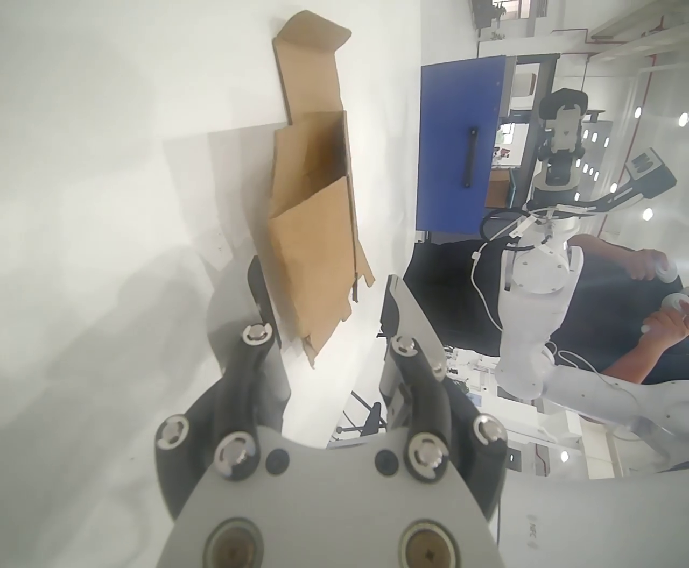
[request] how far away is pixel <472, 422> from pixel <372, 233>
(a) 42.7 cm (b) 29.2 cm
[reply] b
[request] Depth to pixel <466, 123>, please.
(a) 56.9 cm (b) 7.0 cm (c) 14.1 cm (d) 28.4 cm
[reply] a
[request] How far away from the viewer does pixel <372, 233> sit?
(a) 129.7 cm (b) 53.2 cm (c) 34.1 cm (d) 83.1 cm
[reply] c
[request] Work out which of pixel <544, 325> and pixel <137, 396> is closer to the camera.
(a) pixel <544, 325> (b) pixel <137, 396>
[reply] b
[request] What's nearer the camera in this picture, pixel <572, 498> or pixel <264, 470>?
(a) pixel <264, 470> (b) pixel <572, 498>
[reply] a
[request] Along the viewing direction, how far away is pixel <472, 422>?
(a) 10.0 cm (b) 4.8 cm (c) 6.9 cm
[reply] c
